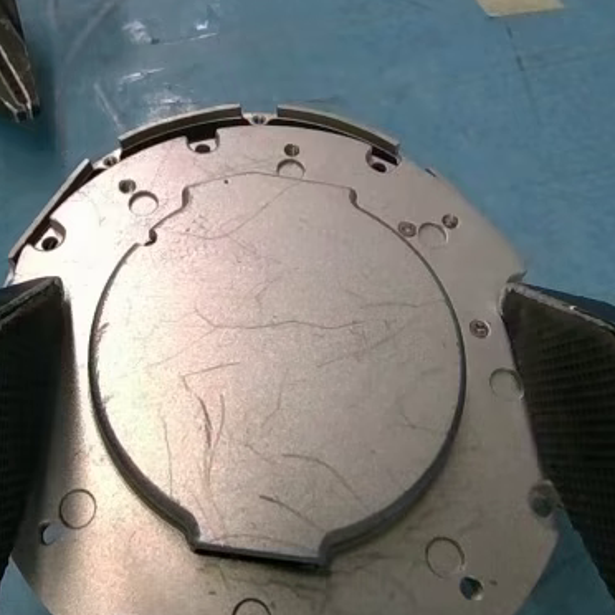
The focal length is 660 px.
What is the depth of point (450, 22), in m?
0.207
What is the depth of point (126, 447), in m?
0.085
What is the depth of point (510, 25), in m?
0.203
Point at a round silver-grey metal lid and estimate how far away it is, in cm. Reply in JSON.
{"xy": [291, 440], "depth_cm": 8.4}
